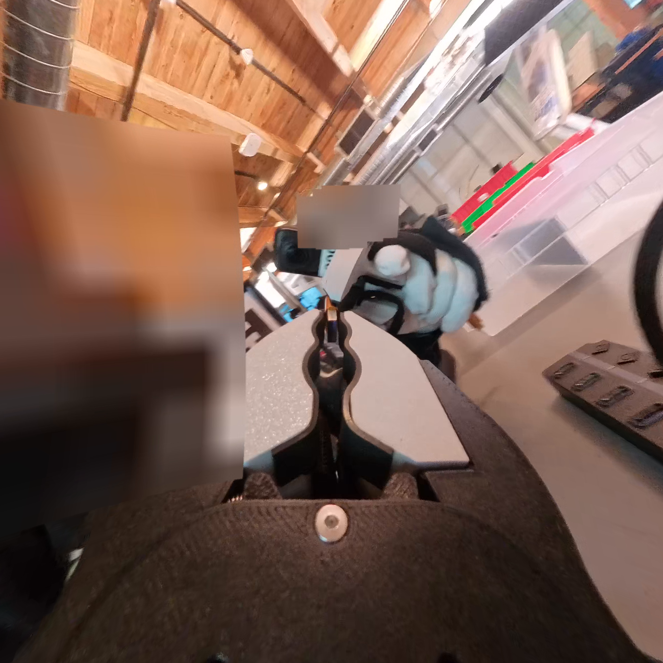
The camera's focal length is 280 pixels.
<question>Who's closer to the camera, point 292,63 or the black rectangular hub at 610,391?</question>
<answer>the black rectangular hub at 610,391</answer>
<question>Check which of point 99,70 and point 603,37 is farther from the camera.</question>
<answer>point 603,37</answer>
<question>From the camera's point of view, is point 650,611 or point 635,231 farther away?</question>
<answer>point 635,231</answer>
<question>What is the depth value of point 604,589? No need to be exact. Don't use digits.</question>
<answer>one hundred eighteen millimetres</answer>
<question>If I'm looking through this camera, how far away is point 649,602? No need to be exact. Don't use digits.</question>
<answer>one hundred six millimetres</answer>
